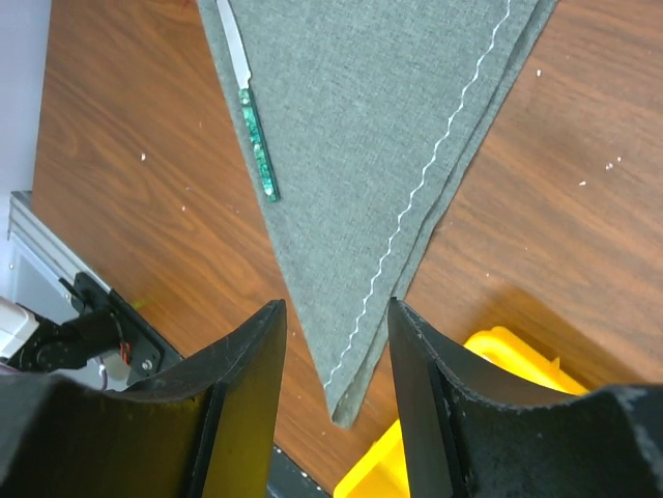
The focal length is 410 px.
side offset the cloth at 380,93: right: 1.4in
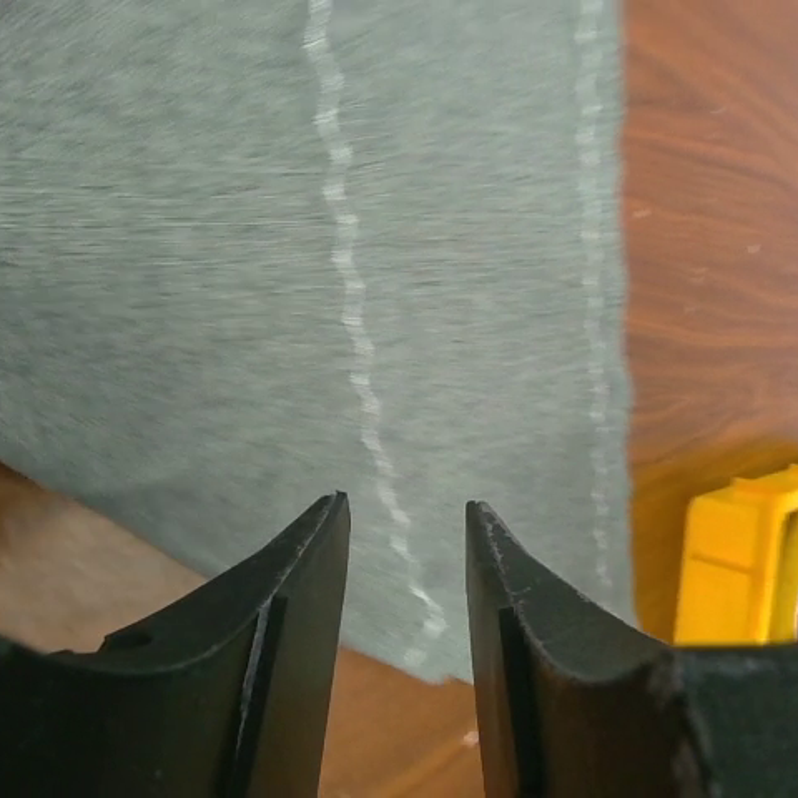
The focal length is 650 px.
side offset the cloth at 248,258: left: 2.0in
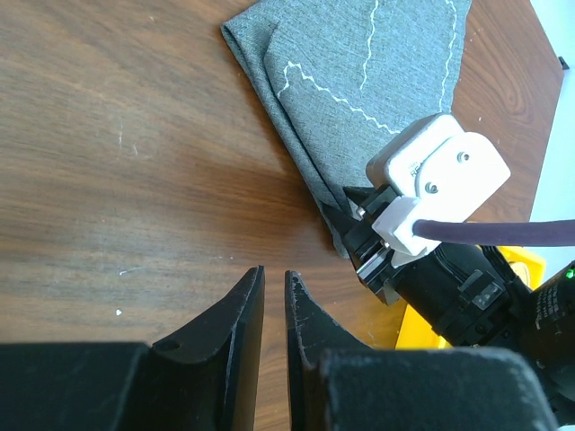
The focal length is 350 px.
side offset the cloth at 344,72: right: 2.2in
